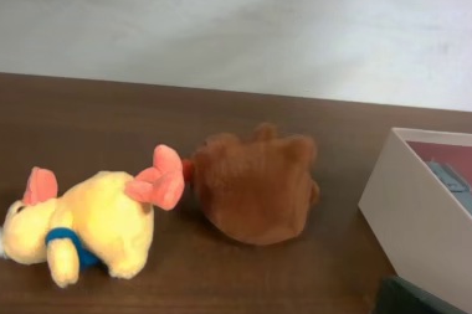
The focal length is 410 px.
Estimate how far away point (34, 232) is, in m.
0.286
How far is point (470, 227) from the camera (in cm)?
26.1
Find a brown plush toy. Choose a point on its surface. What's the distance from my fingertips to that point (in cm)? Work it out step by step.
Where the fingertips would meet: at (182, 300), depth ≈ 9.5 cm
Brown plush toy: at (249, 175), depth ≈ 32.8 cm
Ahead = object depth − fingertip depth = 32.8 − 9.5 = 23.3 cm
Right of the fingertips ≈ 5.2 cm
Down from the fingertips ≈ -1.9 cm
Total distance = √(ahead² + right² + down²) = √(23.3² + 5.2² + (-1.9)²) = 23.9 cm
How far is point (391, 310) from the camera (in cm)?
8.9
